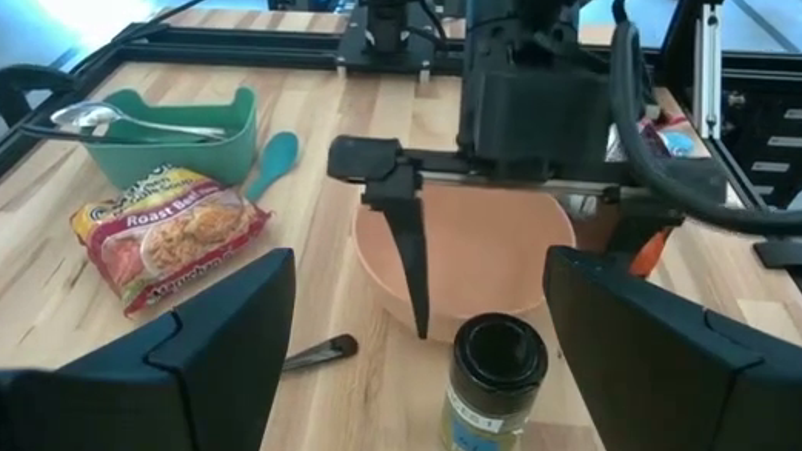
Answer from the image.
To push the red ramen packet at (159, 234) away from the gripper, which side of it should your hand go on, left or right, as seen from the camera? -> right
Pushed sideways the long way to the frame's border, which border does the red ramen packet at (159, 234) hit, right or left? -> right
